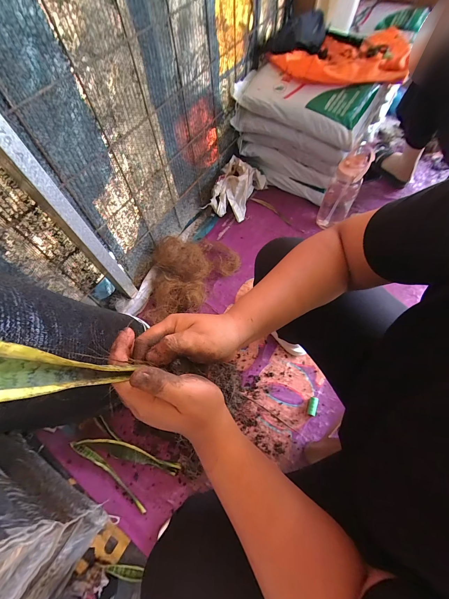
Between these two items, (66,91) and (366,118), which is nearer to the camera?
(66,91)

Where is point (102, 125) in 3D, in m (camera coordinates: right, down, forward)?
(-0.287, -0.408, 0.604)

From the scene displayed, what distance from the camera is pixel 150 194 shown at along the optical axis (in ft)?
2.775

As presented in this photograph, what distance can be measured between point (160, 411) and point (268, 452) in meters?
0.619

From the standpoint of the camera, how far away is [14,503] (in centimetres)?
48.5

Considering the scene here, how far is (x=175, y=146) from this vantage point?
841 millimetres

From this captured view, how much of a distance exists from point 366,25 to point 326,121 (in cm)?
65.2

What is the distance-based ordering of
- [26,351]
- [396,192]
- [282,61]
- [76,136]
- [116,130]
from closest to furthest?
[26,351], [76,136], [116,130], [282,61], [396,192]

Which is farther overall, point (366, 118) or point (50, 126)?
point (366, 118)

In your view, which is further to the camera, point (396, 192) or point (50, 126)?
point (396, 192)

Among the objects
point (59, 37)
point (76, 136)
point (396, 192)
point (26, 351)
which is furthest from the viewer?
point (396, 192)

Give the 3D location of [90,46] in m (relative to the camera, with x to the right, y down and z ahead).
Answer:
(-0.266, -0.501, 0.510)

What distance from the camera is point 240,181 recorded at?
3.325ft

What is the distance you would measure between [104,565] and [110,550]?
0.032 meters

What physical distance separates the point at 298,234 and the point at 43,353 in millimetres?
1062

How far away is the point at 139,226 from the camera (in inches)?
34.24

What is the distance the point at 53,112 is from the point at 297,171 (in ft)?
2.865

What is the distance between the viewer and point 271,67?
905 mm

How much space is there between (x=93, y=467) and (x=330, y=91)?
137.5 cm

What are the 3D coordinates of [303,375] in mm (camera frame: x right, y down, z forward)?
(250, 242, 818)

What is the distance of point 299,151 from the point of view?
99.2 cm

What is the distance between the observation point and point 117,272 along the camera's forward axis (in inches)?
29.82

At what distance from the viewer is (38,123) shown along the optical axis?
50.0 cm
